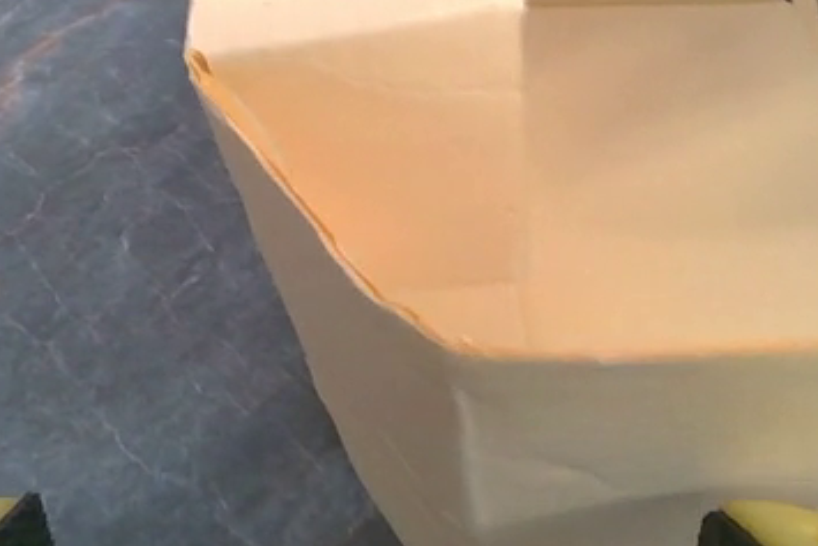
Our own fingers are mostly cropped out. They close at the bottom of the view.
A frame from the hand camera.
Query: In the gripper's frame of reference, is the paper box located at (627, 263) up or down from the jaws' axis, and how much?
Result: down 1.3 inches
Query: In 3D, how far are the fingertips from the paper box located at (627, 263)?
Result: ~5.4 inches
